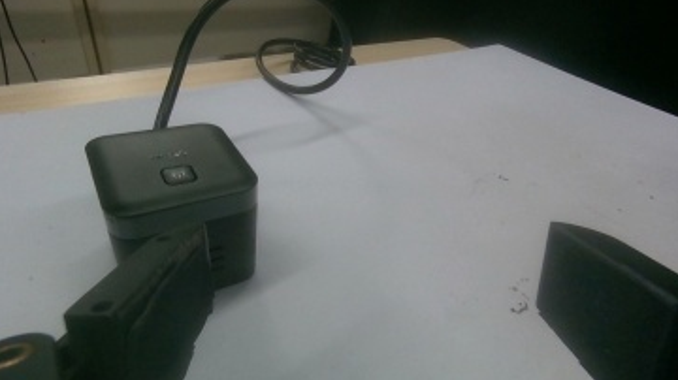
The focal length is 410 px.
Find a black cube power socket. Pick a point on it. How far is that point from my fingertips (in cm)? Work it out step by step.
Where the fingertips would meet: pixel (370, 245), depth ≈ 11.4 cm
Black cube power socket: pixel (176, 177), depth ≈ 16.2 cm
Forward = object depth - fingertip depth = 16.2 - 11.4 = 4.8 cm
Right of the fingertips ≈ -7.3 cm
Down from the fingertips ≈ -2.4 cm
Total distance = sqrt(forward^2 + right^2 + down^2) = sqrt(4.8^2 + (-7.3)^2 + (-2.4)^2) = 9.1 cm
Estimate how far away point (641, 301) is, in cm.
6.8
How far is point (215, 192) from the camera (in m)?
0.161
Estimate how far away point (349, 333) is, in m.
0.187
